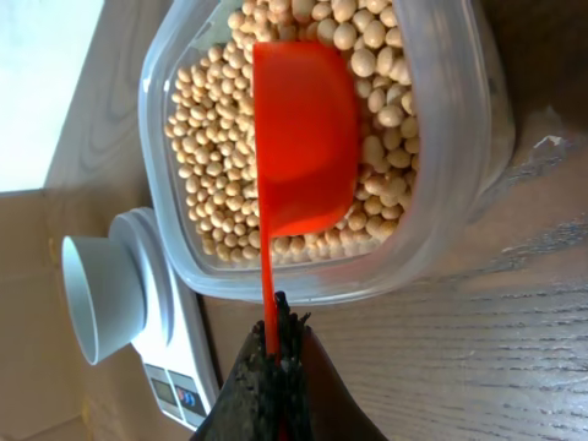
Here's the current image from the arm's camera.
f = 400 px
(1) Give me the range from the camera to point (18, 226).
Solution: 99.5 centimeters.
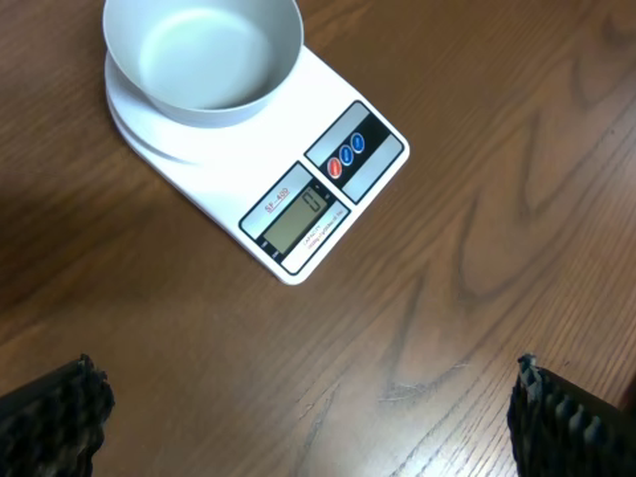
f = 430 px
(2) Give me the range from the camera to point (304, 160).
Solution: 32.0 centimeters.
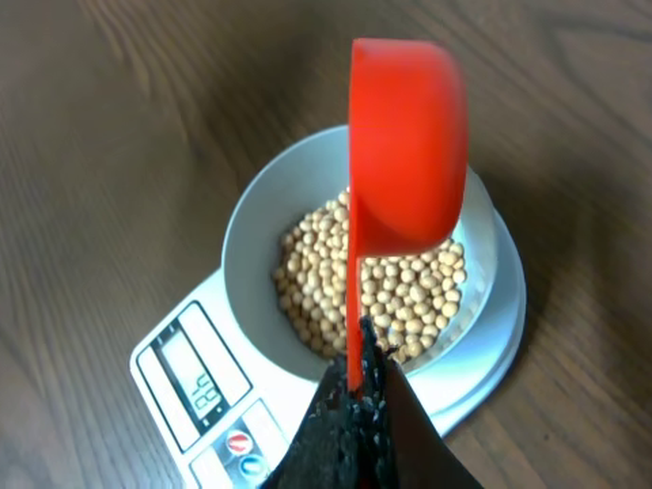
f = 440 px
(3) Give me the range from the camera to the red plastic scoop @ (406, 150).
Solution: 10.2 centimeters.
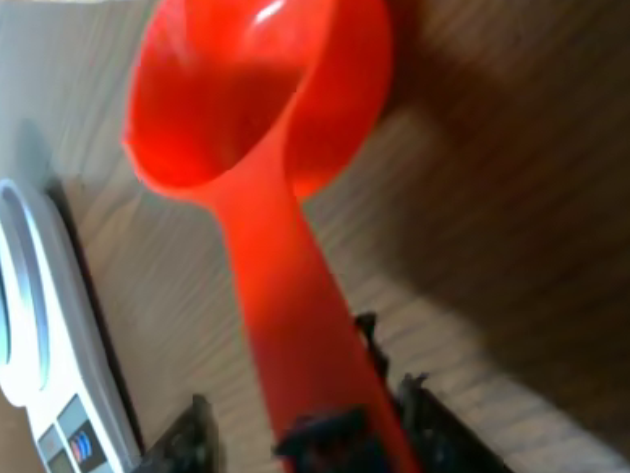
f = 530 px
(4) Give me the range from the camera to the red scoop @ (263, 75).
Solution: 12.9 centimeters.
